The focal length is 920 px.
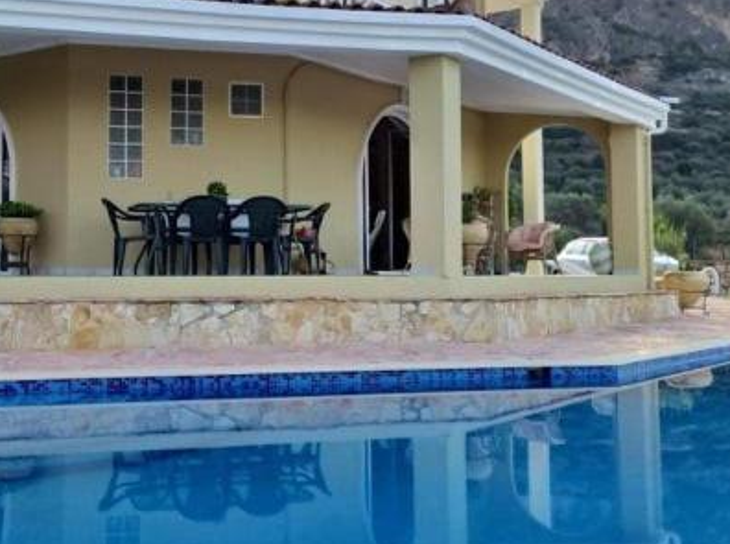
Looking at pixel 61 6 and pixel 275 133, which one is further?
pixel 275 133

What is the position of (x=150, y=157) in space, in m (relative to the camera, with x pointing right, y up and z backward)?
(-2.70, 1.44, -11.36)

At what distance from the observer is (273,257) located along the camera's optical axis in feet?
35.9

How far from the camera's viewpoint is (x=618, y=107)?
14.7 metres

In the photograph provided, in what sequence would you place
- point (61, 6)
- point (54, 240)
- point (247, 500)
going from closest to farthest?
point (247, 500), point (61, 6), point (54, 240)

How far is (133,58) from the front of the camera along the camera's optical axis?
36.8 ft

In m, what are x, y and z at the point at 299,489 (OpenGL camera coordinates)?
(-0.38, -1.23, -5.31)

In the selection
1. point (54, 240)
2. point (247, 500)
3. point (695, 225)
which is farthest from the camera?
point (695, 225)

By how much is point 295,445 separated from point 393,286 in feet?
13.0

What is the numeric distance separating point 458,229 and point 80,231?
4.52 metres

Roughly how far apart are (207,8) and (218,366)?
4.03 m

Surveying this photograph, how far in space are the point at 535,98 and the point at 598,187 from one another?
77.2ft

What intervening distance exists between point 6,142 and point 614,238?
9453mm

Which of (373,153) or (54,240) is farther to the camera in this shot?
(373,153)

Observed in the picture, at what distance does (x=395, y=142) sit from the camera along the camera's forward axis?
14.5 m

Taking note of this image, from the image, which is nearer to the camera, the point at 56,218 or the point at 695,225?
the point at 56,218

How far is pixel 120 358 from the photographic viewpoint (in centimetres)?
841

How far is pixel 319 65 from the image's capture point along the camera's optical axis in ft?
40.3

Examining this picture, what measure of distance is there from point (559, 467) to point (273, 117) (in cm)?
732

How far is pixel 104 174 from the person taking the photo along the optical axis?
1112 cm

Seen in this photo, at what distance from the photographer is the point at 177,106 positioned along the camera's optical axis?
11565 millimetres

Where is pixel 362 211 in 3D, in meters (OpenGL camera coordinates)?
(-0.05, 0.87, -13.19)

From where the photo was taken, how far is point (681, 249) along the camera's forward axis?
24.4 metres
